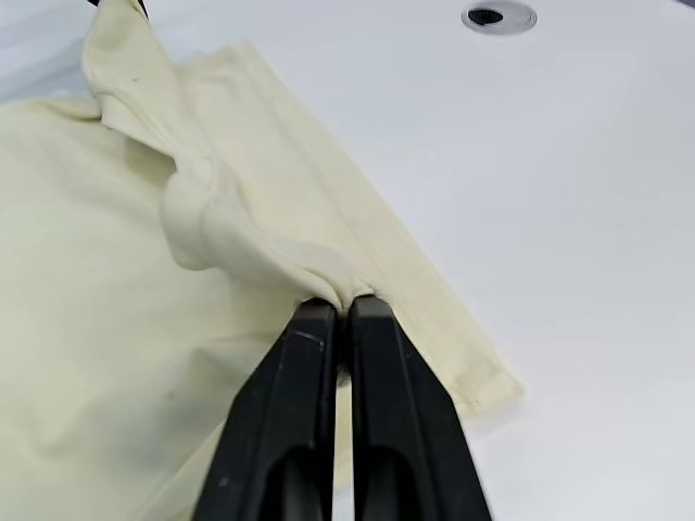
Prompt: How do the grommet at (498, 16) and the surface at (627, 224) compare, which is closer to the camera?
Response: The surface at (627, 224).

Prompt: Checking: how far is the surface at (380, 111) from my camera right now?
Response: 23.7cm.

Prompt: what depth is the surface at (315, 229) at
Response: 19.1cm.

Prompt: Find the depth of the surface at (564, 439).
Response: 12.9cm.

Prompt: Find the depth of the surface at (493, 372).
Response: 14.3cm.

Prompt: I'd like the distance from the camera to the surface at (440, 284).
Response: 16.6cm.

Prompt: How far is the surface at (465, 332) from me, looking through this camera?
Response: 15.3cm.

